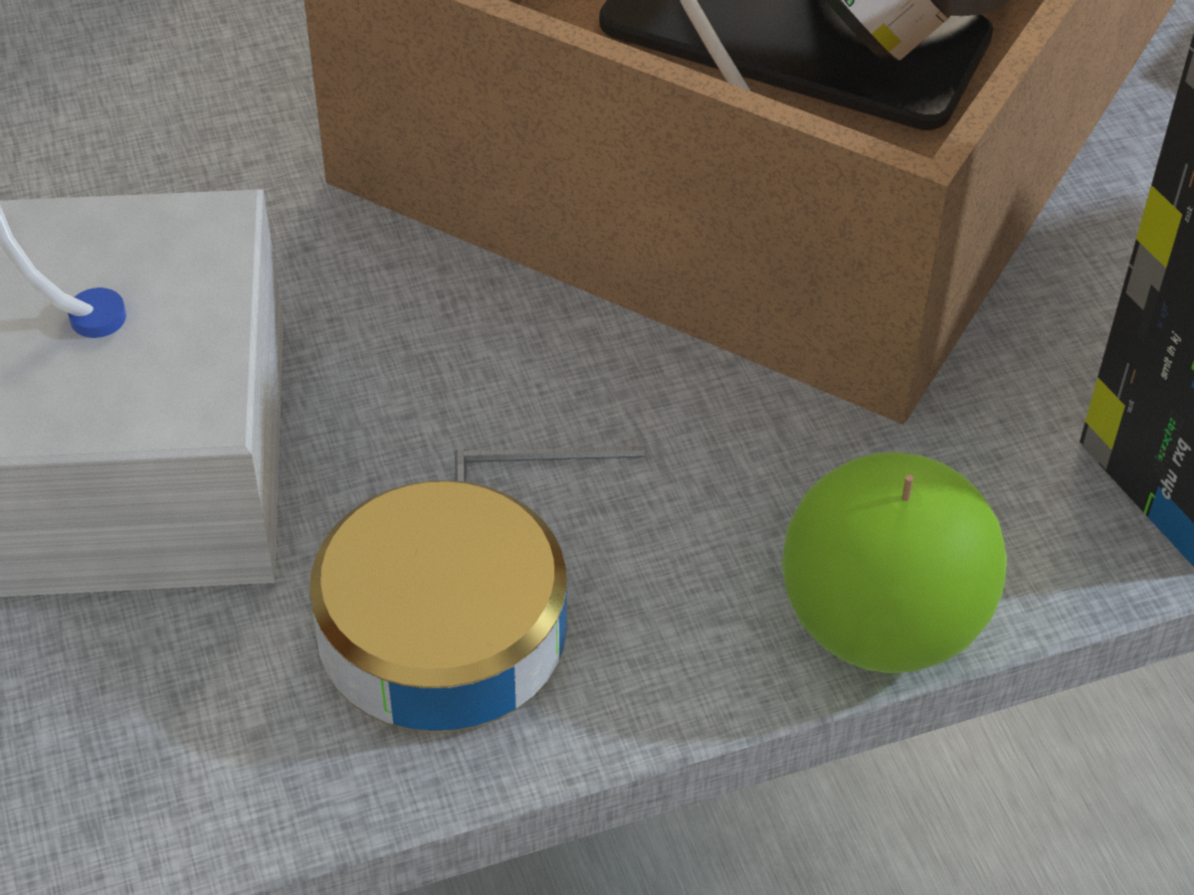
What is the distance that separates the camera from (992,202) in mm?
776

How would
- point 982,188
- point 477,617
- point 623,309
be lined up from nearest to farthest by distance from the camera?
point 477,617 → point 982,188 → point 623,309

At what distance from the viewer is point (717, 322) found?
2.652 ft

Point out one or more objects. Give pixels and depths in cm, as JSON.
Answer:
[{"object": "phone", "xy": [815, 53], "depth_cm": 91.4}]

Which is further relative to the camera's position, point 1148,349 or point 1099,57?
point 1099,57

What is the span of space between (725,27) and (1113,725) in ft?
3.180

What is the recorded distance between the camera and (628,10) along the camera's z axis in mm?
932

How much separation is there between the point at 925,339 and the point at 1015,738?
1013 mm

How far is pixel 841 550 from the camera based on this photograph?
680mm

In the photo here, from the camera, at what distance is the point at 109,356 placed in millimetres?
713

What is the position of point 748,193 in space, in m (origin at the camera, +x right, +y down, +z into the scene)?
(0.053, -0.090, 0.752)

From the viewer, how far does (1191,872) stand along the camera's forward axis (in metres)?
1.641

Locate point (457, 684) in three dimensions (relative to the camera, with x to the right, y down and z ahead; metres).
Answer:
(-0.045, 0.076, 0.680)

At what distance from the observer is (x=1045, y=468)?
2.559 ft

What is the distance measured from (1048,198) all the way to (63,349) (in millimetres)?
401

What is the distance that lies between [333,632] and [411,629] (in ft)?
0.083

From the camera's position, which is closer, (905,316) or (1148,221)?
(1148,221)

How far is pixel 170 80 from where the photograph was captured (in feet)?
3.007
